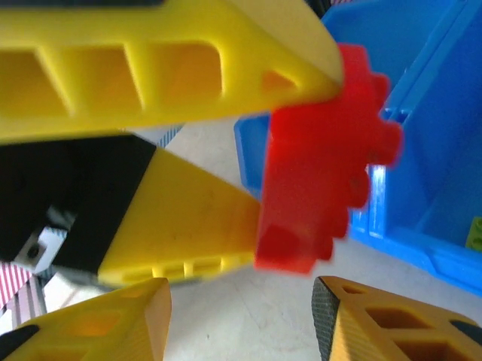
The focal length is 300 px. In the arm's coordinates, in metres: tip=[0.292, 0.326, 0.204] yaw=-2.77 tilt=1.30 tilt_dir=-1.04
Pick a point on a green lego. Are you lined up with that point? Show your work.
Green lego: pixel (474, 238)
Going straight down, the gripper lands at: (242, 292)
Gap right in the image ≈ 0.103 m
Gap up in the image ≈ 0.084 m
Image right, in the arm's axes = (cos(yaw), sin(yaw)) = (cos(-2.77), sin(-2.77)) = (-0.932, -0.363)
Image up, in the arm's axes = (-sin(yaw), cos(yaw)) = (0.363, -0.932)
Move = gap right × image right + gap up × image up = 0.103 × (-0.932, -0.363) + 0.084 × (0.363, -0.932) = (-0.066, -0.116) m
New position = tip + move = (0.292, 0.326) + (-0.066, -0.116) = (0.226, 0.210) m
Distance to move = √((-0.066)² + (-0.116)²) = 0.133 m
Lined up (within 0.02 m)? 0.133 ≥ 0.02, so no
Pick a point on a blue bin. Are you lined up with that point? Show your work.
Blue bin: pixel (425, 201)
Going straight down, the gripper lands at: (242, 292)
Gap right in the image ≈ 0.087 m
Gap up in the image ≈ 0.126 m
Image right, in the arm's axes = (cos(yaw), sin(yaw)) = (cos(-2.77), sin(-2.77)) = (-0.932, -0.363)
Image up, in the arm's axes = (-sin(yaw), cos(yaw)) = (0.363, -0.932)
Move = gap right × image right + gap up × image up = 0.087 × (-0.932, -0.363) + 0.126 × (0.363, -0.932) = (-0.035, -0.149) m
New position = tip + move = (0.292, 0.326) + (-0.035, -0.149) = (0.257, 0.177) m
Distance to move = √((-0.035)² + (-0.149)²) = 0.153 m
Lined up (within 0.02 m)? 0.153 ≥ 0.02, so no
